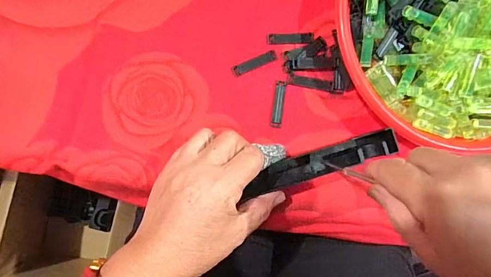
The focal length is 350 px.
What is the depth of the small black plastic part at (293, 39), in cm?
34.8
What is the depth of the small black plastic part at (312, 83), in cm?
34.7
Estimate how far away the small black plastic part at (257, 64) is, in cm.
34.4
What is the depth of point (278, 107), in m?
0.34
